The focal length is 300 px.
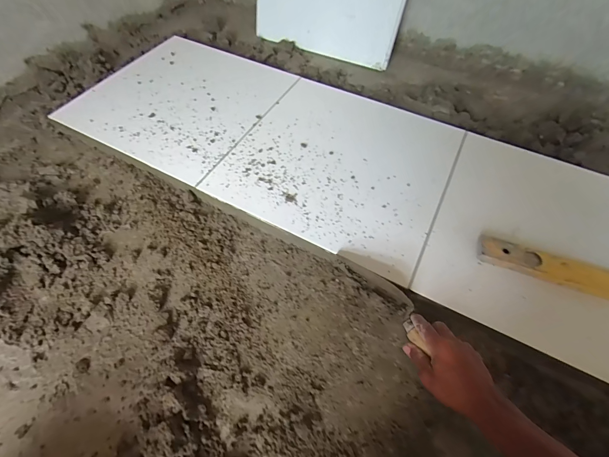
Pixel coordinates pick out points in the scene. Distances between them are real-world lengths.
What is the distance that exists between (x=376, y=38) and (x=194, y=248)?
0.854m

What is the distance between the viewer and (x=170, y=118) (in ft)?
2.549

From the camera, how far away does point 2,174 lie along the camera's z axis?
71.6 cm

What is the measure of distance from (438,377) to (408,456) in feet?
0.436

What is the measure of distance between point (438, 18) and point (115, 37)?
1060 mm

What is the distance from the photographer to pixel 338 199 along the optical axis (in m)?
0.650

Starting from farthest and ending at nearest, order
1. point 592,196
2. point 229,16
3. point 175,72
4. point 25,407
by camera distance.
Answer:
point 229,16 > point 175,72 > point 592,196 > point 25,407

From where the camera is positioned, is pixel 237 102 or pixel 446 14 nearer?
pixel 237 102

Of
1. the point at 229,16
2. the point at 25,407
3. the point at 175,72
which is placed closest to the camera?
the point at 25,407

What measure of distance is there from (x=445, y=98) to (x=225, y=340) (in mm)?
833

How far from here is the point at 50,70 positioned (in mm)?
886

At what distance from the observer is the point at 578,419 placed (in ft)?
1.502

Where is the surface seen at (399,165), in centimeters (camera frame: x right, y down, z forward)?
(22.5, -14.9, 70.0)

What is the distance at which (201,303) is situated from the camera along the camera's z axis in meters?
0.559

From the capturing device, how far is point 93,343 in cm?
52.1

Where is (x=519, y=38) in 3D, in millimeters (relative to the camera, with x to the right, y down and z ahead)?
(650, -574, 896)

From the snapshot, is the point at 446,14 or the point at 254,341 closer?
the point at 254,341

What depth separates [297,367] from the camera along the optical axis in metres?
0.504

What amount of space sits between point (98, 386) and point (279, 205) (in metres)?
0.448

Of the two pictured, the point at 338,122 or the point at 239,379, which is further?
the point at 338,122

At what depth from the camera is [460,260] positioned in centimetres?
56.8

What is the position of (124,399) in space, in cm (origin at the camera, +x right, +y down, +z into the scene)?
(-29.0, 27.5, 47.6)

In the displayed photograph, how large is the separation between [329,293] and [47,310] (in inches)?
20.75
